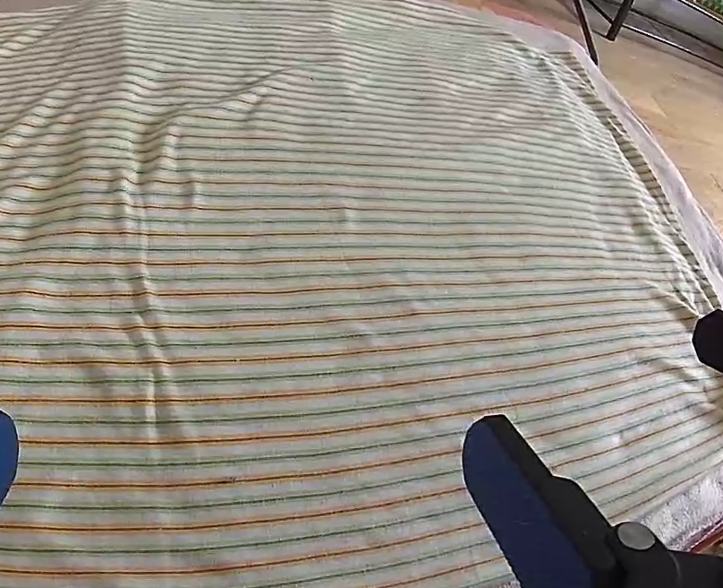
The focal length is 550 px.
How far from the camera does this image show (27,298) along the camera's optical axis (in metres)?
0.220

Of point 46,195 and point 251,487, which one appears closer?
point 251,487

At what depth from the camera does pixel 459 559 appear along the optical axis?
22.1cm

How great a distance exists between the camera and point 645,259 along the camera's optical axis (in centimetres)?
38.4

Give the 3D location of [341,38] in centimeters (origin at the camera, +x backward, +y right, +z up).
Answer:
(-41.7, -0.9, 20.7)

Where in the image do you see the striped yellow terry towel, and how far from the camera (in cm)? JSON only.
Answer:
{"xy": [279, 252], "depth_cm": 28.1}

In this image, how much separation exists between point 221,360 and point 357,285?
82 millimetres

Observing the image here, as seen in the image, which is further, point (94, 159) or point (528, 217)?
point (528, 217)

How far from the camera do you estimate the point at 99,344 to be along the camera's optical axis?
0.727ft

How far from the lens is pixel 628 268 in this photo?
37.0 cm

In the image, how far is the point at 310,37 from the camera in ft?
1.340

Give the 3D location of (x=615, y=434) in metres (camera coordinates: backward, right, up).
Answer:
(-0.287, 0.149, -0.080)

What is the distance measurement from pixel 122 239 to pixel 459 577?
0.226 m

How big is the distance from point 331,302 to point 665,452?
22.3cm

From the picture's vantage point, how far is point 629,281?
36.0cm

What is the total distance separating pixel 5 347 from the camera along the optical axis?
0.203 m

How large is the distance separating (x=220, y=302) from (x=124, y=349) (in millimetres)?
52

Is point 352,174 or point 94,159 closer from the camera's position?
point 94,159
